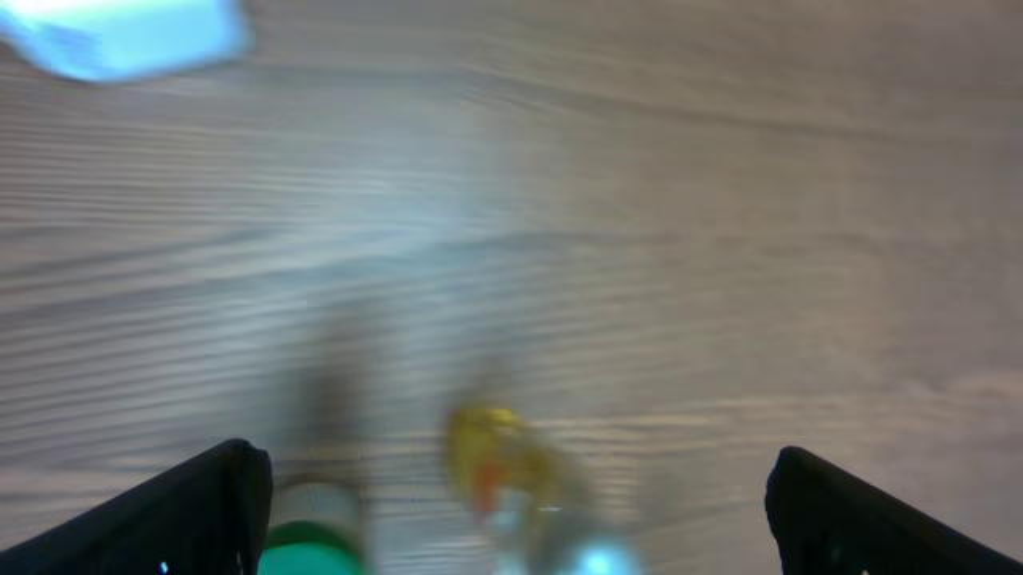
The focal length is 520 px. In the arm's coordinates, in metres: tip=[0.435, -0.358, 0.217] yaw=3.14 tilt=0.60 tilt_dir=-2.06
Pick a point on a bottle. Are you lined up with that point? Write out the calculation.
Bottle: pixel (93, 40)
Going straight down, the gripper lands at: (395, 367)
Gap right in the picture ~ -0.145 m
Gap up in the picture ~ 0.155 m
Picture right, in the arm's axes = (cos(yaw), sin(yaw)) = (cos(3.14), sin(3.14)) = (-1.000, 0.002)
Picture up, in the arm's axes = (-sin(yaw), cos(yaw)) = (-0.002, -1.000)
Move = gap right * picture right + gap up * picture up = -0.145 * (-1.000, 0.002) + 0.155 * (-0.002, -1.000) = (0.145, -0.155) m
New position = tip + move = (0.435, -0.358) + (0.145, -0.155) = (0.580, -0.513) m
Length of the move = sqrt(0.145**2 + (-0.155)**2) = 0.212 m
Lined up (within 0.02 m)? 0.212 >= 0.02, so no
